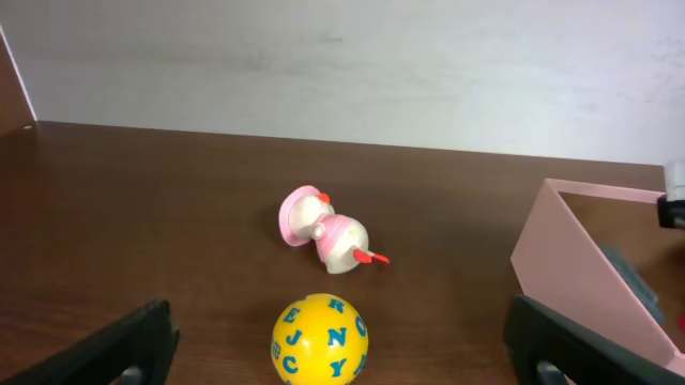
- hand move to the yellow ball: left by 0.015 m / down by 0.110 m / forward by 0.088 m
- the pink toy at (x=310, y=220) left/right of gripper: left
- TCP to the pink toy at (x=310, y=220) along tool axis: 0.231 m
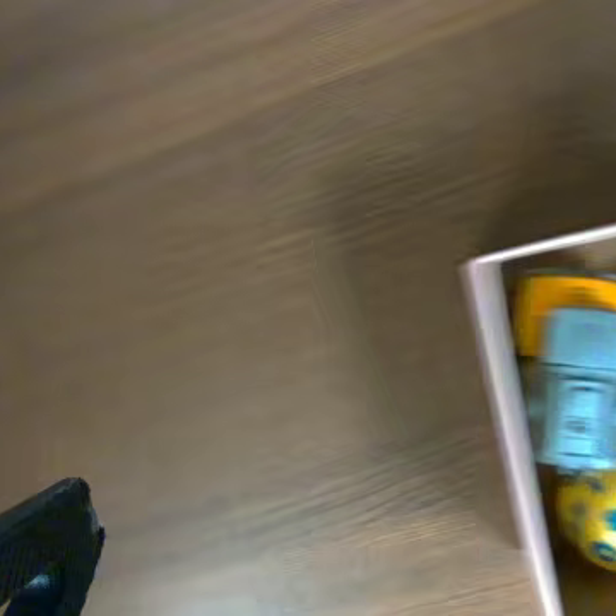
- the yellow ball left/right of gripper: right
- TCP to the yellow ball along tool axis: 0.152 m
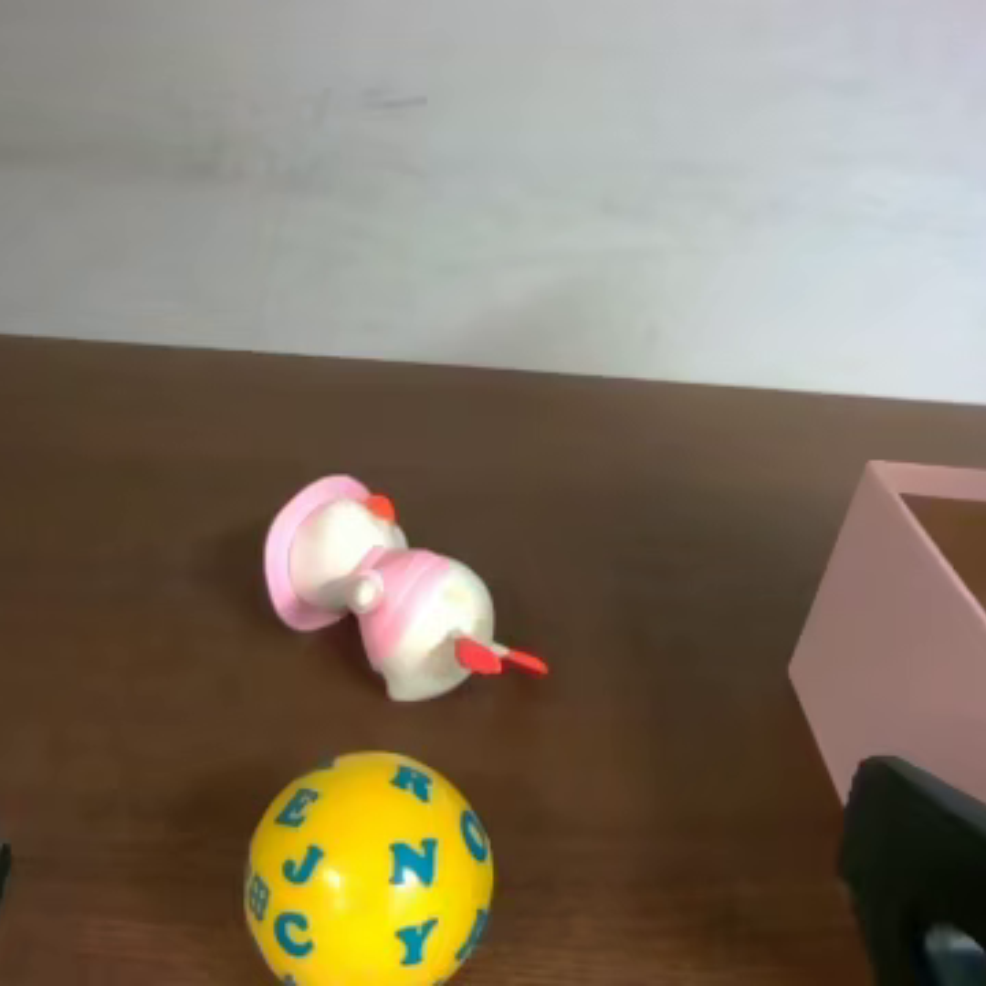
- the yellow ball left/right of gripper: left
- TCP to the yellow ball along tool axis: 0.087 m
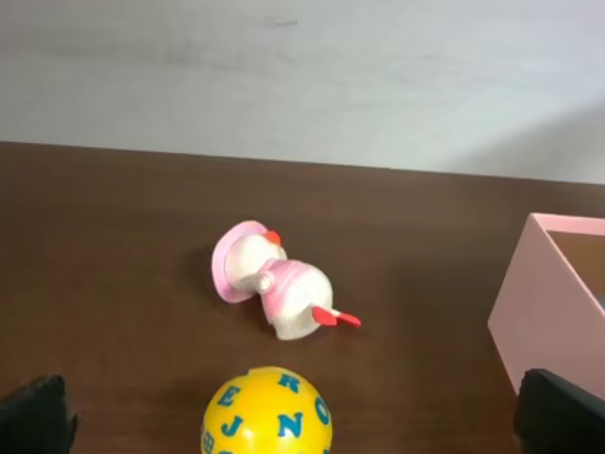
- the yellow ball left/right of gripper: left
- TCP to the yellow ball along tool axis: 0.087 m
